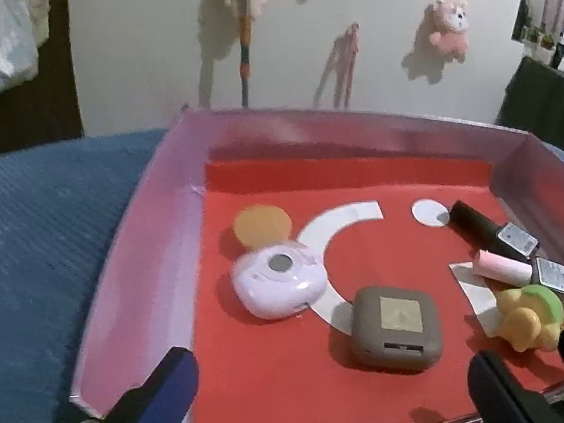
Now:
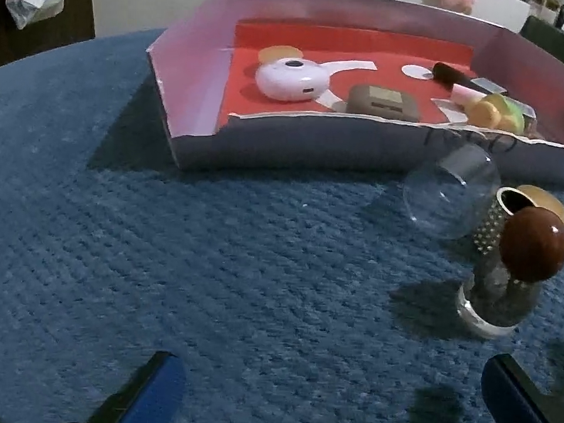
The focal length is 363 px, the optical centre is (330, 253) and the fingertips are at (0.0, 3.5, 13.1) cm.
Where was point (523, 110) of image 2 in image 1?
[561, 288]
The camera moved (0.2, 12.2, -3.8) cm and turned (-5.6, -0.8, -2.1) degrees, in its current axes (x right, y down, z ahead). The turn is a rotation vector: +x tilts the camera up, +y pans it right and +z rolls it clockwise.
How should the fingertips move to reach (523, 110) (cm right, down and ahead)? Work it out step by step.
Match in image 1: (561, 288)
Lens distortion: too large to triangulate
Estimated depth ~ 25.1 cm
Right of the camera ~ 15.9 cm
Down from the camera ~ -11.8 cm
Offset = (right, down, depth) - fingertips = (15.9, -11.8, 25.1) - (0.0, 3.5, 13.1) = (15.9, -15.3, 12.0) cm
If I closed now, would that point be between the fingertips? no
